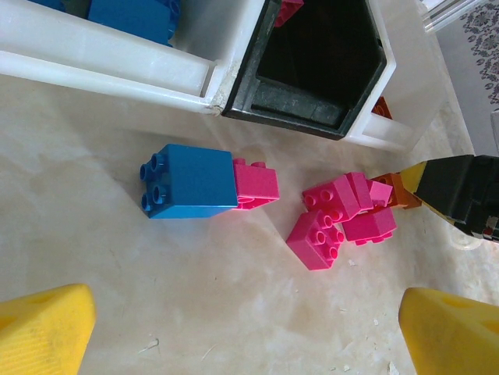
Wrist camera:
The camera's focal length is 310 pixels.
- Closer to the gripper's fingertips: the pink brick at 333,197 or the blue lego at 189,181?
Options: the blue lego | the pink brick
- the blue lego
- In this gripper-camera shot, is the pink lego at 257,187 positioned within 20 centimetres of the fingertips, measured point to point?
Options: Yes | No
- Yes
